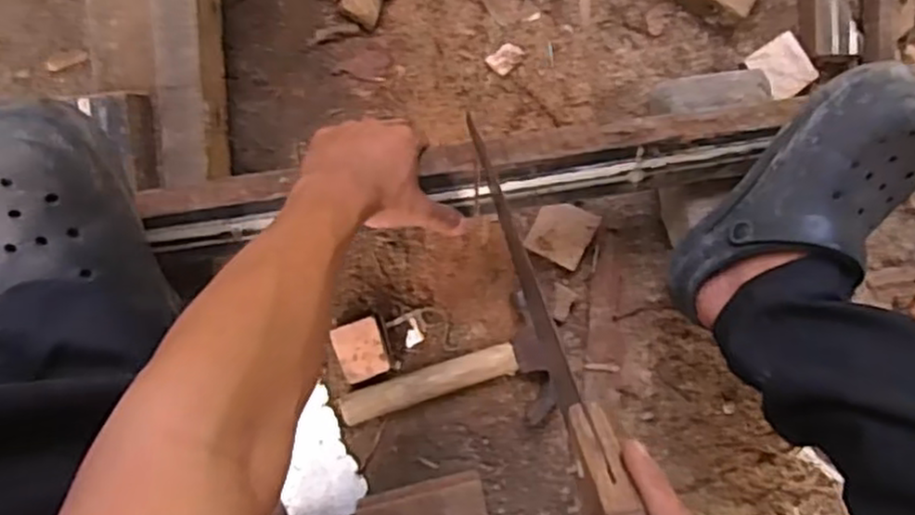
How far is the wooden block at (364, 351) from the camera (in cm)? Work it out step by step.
Edge pixels: (350, 322), (370, 381)
True size ≈ 5.9 cm
Size in pixels = √((370 − 350)² + (381 − 322)²) = 62 px
Focal length ≈ 730 px
Depth = focal length × true size / size in pixels = 730 × 5.9 / 62 = 69.5 cm
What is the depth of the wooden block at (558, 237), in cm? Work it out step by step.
Edge pixels: (577, 206), (549, 263)
True size ≈ 6.3 cm
Size in pixels = √((577 − 549)² + (263 − 206)²) = 64 px
Depth = focal length × true size / size in pixels = 730 × 6.3 / 64 = 71.9 cm
